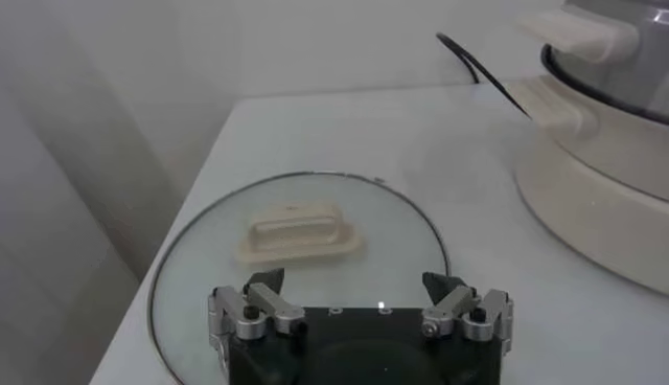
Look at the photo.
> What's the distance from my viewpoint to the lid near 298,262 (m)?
about 0.340 meters
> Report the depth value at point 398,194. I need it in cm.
about 41.6 centimeters
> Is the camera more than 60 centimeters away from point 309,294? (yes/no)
no
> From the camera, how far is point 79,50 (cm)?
about 58.1 centimeters
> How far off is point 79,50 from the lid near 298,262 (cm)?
about 56.1 centimeters
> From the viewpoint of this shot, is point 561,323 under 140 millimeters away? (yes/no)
no
